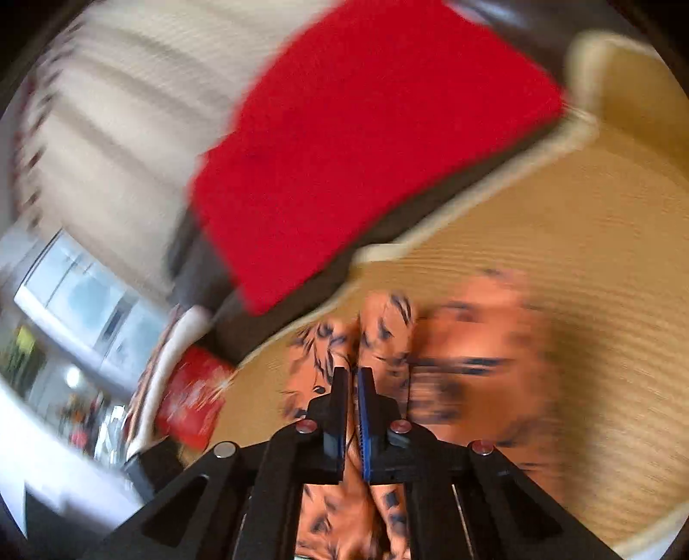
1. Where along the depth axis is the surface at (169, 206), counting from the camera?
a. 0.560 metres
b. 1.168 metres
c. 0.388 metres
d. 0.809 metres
d.
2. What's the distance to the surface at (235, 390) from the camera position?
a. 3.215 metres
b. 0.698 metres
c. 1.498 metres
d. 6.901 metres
b.
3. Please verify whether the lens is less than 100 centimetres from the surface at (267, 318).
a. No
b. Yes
b.
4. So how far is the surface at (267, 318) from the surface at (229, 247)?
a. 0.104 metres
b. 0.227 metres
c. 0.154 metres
b.
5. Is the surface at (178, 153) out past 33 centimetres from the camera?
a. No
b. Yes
b.
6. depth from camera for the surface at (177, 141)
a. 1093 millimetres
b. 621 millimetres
b.
